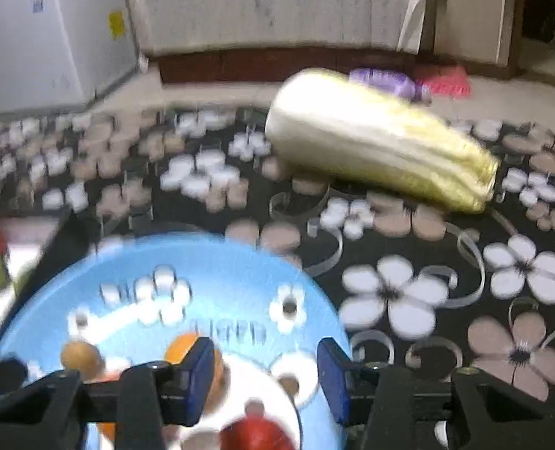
Depth estimate for the surface at (461,418), please. Answer in m. Answer: Roughly 0.070 m.
Depth estimate for the surface at (346,216), please. Answer in m. Answer: Roughly 0.333 m.
Depth estimate for the surface at (81,148), please. Answer in m. Answer: Roughly 0.472 m.
Depth estimate for the surface at (170,351), please. Answer in m. Answer: Roughly 0.206 m.
Depth estimate for the surface at (78,309), please. Answer in m. Answer: Roughly 0.249 m.
Depth estimate for the surface at (140,423), please. Answer in m. Answer: Roughly 0.067 m.
